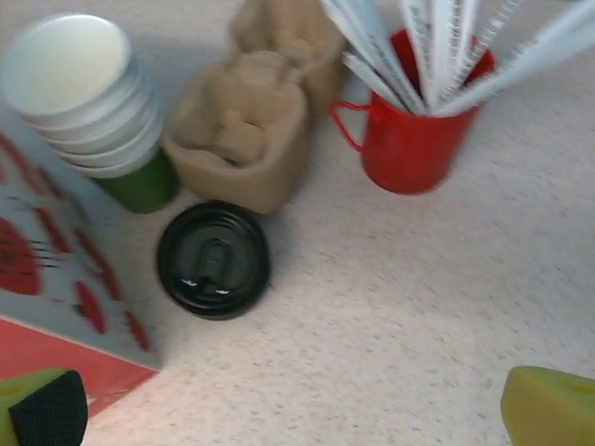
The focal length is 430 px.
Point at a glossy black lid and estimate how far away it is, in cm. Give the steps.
Location: (214, 260)
Opposite edges: (213, 202), (213, 318)
Span in the image = 318 - 202 = 116 px
Physical span ~ 9.3 cm
Depth = focal length * physical span / span in the image = 430 * 9.3 / 116 = 34.5 cm
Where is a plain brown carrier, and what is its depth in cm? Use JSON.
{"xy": [244, 128], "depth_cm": 37.6}
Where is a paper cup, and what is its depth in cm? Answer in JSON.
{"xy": [70, 73], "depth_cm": 29.8}
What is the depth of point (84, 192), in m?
0.439
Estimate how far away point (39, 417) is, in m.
0.079
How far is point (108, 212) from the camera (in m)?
0.427
